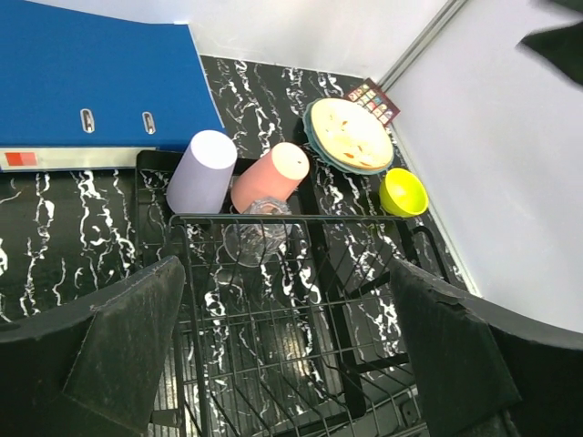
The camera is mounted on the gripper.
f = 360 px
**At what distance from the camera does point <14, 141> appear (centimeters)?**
The camera is 42.5 centimeters from point <14, 141>.

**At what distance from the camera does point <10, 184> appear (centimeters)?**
The camera is 47.1 centimeters from point <10, 184>.

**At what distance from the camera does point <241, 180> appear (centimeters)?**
The camera is 56.0 centimeters from point <241, 180>.

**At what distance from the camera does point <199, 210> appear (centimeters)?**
The camera is 52.3 centimeters from point <199, 210>.

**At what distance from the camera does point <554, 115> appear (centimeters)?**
The camera is 70.1 centimeters from point <554, 115>.

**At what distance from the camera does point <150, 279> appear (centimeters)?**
The camera is 11.3 centimeters from point <150, 279>.

